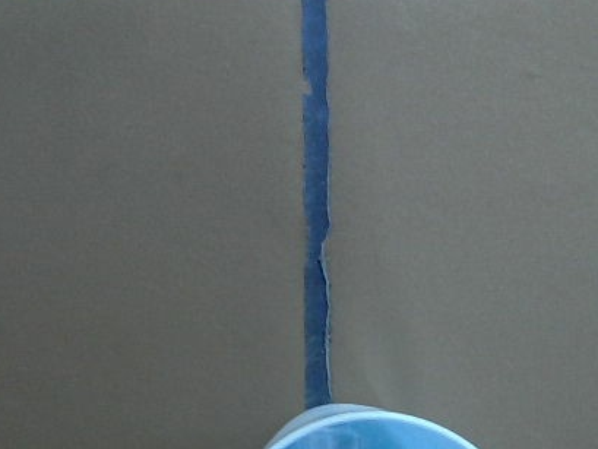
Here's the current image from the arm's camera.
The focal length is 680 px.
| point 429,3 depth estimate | 0.257 m |
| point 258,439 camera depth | 0.237 m |
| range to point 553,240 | 0.249 m |
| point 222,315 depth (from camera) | 0.242 m |
